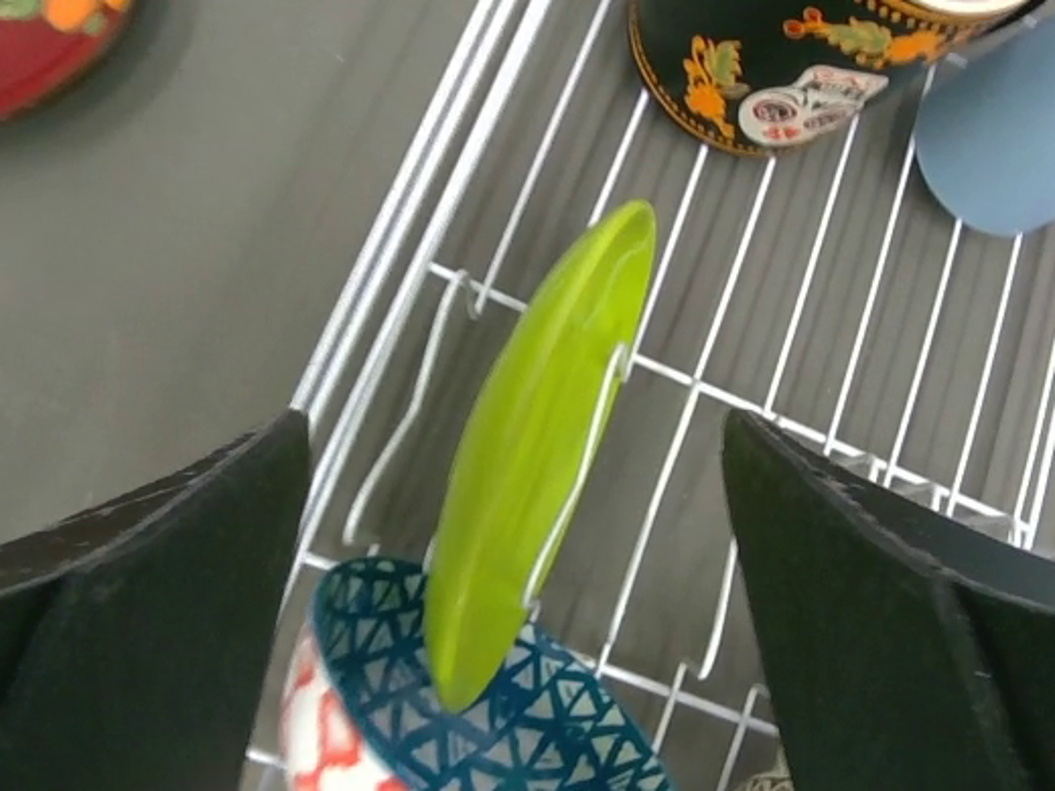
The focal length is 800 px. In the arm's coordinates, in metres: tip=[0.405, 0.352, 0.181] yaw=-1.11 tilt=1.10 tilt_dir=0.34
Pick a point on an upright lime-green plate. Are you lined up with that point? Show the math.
Upright lime-green plate: at (536, 437)
Going straight down, the gripper lands at: (487, 437)
Offset right in the image ≈ 0.014 m
Offset up in the image ≈ 0.002 m
Image right, in the arm's axes = (cos(yaw), sin(yaw)) = (cos(-1.11), sin(-1.11)) = (0.445, -0.896)
Image up, in the arm's axes = (-sin(yaw), cos(yaw)) = (0.896, 0.445)
Move = offset right × image right + offset up × image up = 0.014 × (0.445, -0.896) + 0.002 × (0.896, 0.445) = (0.008, -0.012) m
New position = tip + move = (0.405, 0.352) + (0.008, -0.012) = (0.413, 0.340) m
Distance to move = √(0.008² + (-0.012)²) = 0.014 m
Lined up (within 0.02 m)? 0.014 < 0.02, so yes
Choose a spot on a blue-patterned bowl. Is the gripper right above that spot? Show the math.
Blue-patterned bowl: at (498, 718)
Going straight down, the gripper lands at: (487, 437)
Offset right in the image ≈ 0.025 m
Offset up in the image ≈ -0.085 m
Image right, in the arm's axes = (cos(yaw), sin(yaw)) = (cos(-1.11), sin(-1.11)) = (0.445, -0.896)
Image up, in the arm's axes = (-sin(yaw), cos(yaw)) = (0.896, 0.445)
Move = offset right × image right + offset up × image up = 0.025 × (0.445, -0.896) + (-0.085) × (0.896, 0.445) = (-0.065, -0.060) m
New position = tip + move = (0.405, 0.352) + (-0.065, -0.060) = (0.340, 0.292) m
Distance to move = √((-0.065)² + (-0.060)²) = 0.088 m
Lined up (within 0.02 m)? 0.088 ≥ 0.02, so no
